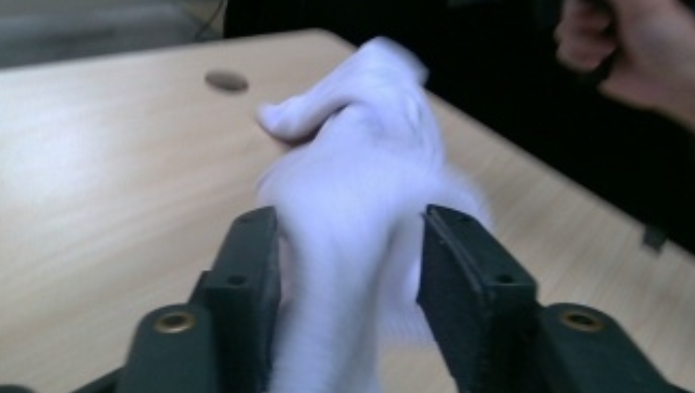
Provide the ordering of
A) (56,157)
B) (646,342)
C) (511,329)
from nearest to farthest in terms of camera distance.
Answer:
(511,329) → (56,157) → (646,342)

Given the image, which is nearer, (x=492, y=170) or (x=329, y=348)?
(x=329, y=348)

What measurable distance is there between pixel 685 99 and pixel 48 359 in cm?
45.5

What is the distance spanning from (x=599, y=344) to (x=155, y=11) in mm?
2335

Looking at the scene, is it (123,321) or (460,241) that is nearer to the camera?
(460,241)

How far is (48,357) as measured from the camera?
0.229m

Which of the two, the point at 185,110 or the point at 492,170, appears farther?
the point at 492,170

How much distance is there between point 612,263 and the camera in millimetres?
462

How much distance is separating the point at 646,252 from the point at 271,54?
1.571 ft

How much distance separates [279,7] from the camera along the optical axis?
1389 mm

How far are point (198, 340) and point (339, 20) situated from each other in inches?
51.95

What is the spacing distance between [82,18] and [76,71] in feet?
5.609

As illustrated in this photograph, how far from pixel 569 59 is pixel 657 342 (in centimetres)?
24.1

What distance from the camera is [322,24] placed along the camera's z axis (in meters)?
1.328

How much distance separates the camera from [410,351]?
1.011 feet

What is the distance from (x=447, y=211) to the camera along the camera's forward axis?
10.1cm

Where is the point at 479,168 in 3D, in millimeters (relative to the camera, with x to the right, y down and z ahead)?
(143, -30, 527)

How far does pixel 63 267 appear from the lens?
27.1 centimetres

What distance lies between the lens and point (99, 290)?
0.877 feet

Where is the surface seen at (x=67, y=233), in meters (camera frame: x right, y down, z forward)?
(-0.185, 0.024, 0.292)

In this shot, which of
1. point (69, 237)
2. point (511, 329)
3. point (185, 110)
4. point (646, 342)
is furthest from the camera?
point (185, 110)

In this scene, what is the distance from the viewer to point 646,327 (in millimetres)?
403

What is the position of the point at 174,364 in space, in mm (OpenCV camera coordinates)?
(-22, 22, 57)
